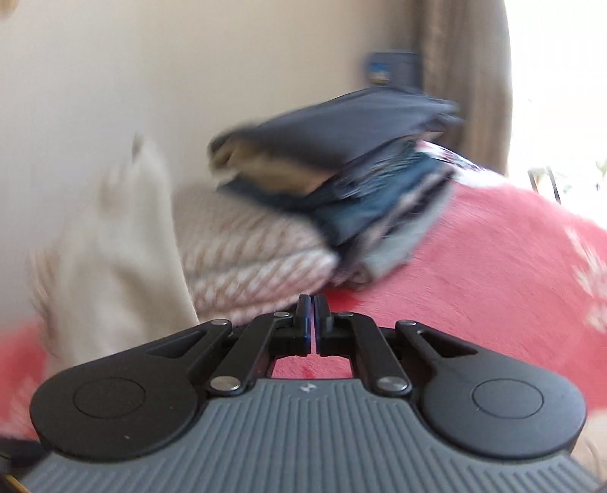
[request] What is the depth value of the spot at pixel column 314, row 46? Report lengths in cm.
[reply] Around 97.1 cm.
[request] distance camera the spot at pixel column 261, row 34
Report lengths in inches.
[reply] Its depth is about 33.7 in.
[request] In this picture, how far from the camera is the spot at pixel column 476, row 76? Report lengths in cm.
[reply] I'd estimate 101.9 cm.
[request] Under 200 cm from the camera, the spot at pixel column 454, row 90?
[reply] Yes
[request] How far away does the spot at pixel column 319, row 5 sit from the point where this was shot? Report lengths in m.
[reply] Depth: 0.867 m.
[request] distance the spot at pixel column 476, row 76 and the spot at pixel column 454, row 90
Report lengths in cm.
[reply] Just about 15.1 cm.
